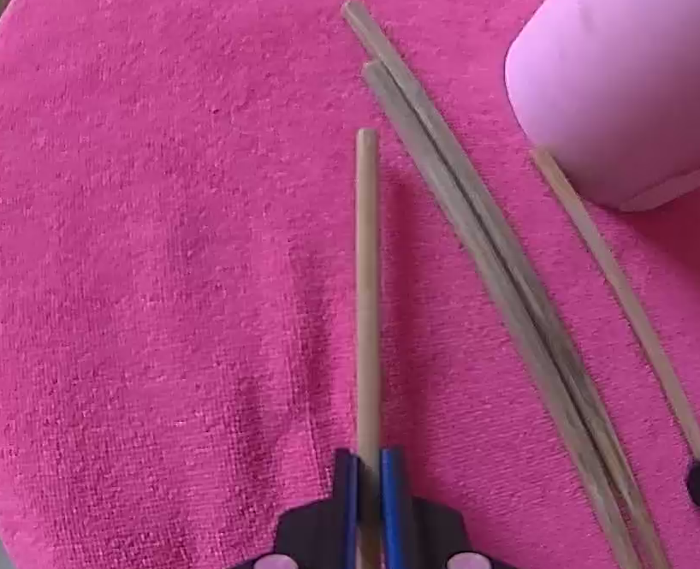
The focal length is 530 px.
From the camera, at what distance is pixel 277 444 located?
122 mm

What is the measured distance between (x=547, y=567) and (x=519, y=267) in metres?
0.09

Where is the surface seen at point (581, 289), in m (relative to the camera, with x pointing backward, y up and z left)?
(-0.147, -0.001, -0.069)

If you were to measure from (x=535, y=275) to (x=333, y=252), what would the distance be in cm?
5.7

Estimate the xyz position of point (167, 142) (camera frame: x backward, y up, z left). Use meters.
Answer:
(-0.134, 0.039, 0.049)

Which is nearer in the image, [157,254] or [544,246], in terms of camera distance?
[157,254]

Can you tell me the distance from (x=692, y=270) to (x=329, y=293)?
12.9 centimetres

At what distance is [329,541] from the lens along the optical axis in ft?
0.27

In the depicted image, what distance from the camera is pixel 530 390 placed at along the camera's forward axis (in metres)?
0.14

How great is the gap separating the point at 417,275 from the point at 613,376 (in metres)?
0.07

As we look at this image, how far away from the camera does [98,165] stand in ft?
0.42

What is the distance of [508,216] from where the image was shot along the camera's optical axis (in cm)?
14.7

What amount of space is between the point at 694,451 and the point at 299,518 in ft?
0.44

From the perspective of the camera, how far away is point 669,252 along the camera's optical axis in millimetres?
157

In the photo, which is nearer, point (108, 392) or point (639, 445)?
point (108, 392)

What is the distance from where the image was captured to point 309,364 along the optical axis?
0.420 feet

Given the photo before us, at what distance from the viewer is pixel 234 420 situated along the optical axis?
0.398 feet

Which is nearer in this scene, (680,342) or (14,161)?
(14,161)

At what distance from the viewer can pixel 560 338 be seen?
13.9 centimetres

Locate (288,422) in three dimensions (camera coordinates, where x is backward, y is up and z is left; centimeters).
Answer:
(-12.4, -3.3, 1.5)

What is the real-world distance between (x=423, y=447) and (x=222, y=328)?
2.30 inches
